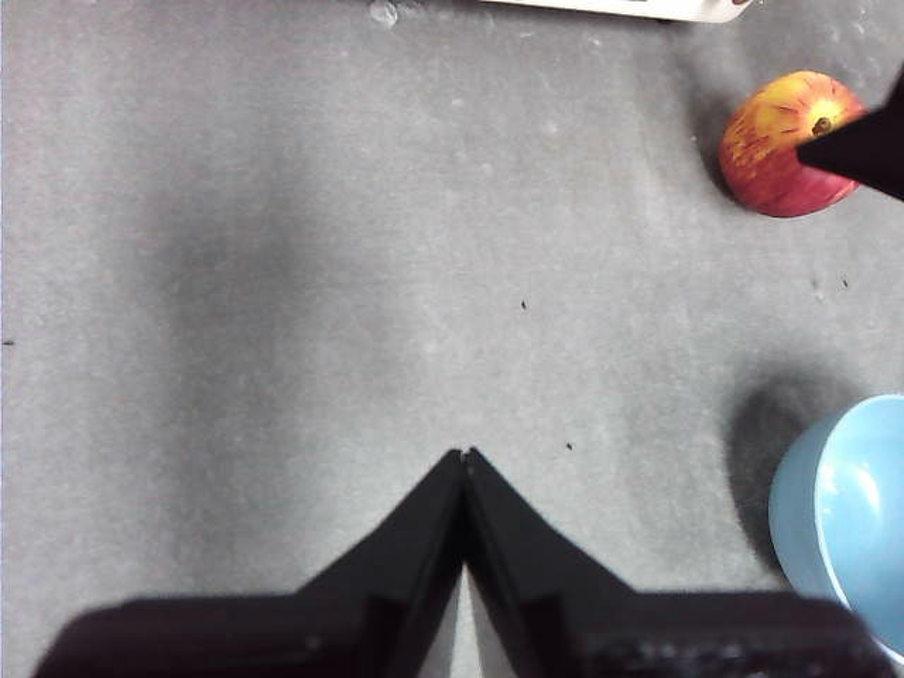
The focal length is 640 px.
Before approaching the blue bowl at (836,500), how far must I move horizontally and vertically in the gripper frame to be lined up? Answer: Shift 19.7 centimetres right and 12.8 centimetres down.
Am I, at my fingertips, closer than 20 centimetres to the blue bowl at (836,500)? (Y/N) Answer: N.
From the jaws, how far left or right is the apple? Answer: 17.6 centimetres right or so.
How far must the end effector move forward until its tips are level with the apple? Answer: 24.9 centimetres.
